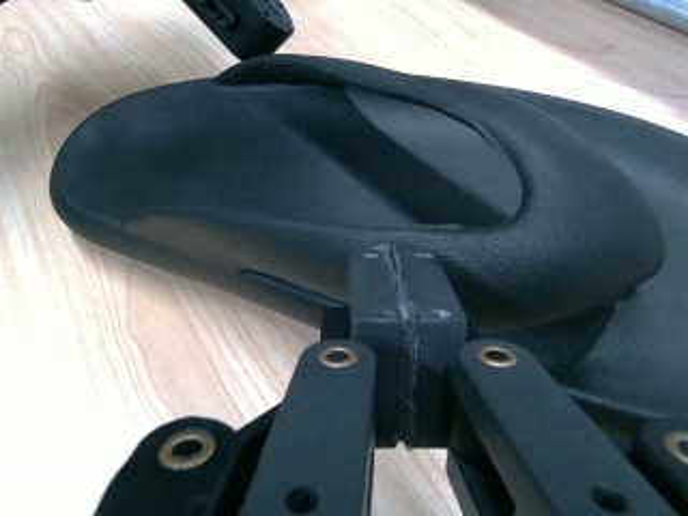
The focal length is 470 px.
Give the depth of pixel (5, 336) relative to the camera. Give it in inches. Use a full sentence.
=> Pixel (5, 336) appears at a camera distance of 7.8 inches.
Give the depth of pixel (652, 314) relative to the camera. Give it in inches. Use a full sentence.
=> Pixel (652, 314) appears at a camera distance of 4.4 inches.
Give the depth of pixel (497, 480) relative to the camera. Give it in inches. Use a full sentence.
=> Pixel (497, 480) appears at a camera distance of 2.6 inches.
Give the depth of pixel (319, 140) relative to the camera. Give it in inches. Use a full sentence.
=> Pixel (319, 140) appears at a camera distance of 6.6 inches.
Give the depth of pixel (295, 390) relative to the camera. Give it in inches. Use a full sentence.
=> Pixel (295, 390) appears at a camera distance of 2.5 inches.
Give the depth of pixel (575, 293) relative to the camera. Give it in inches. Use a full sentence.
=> Pixel (575, 293) appears at a camera distance of 3.7 inches.
